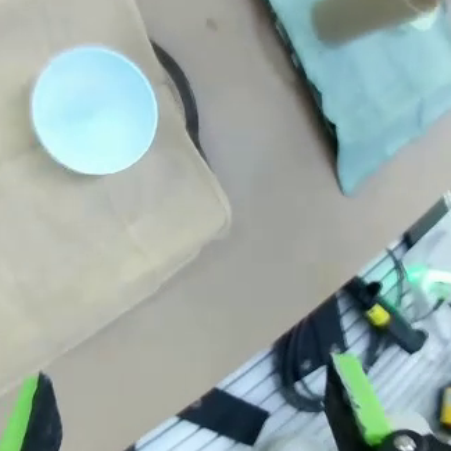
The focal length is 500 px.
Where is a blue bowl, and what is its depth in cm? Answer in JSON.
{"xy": [93, 104], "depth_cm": 42.6}
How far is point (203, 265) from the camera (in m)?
0.522
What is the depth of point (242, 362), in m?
0.533
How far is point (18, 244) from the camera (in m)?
0.436
